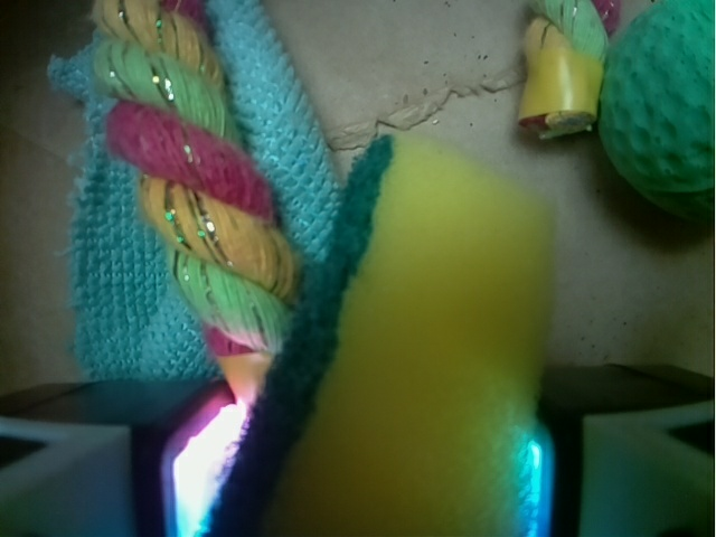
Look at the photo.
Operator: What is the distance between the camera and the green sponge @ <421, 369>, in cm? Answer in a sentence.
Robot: In camera coordinates, the green sponge @ <421, 369> has a depth of 6.7 cm.
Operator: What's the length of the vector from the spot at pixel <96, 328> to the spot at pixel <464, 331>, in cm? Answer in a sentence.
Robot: Going straight from the spot at pixel <96, 328> to the spot at pixel <464, 331> covers 6.8 cm.
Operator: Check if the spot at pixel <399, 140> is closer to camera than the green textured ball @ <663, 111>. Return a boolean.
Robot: false
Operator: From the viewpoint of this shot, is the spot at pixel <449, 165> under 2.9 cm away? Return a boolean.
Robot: false
